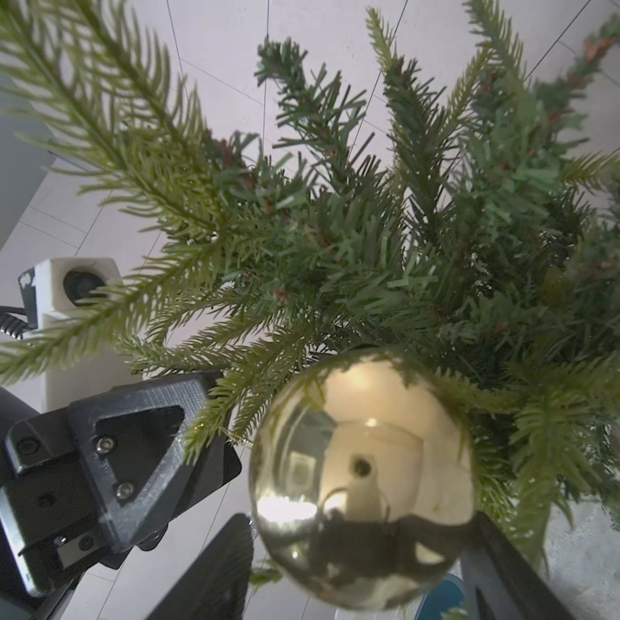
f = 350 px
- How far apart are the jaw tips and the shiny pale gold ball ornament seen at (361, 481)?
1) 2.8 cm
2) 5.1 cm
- 1
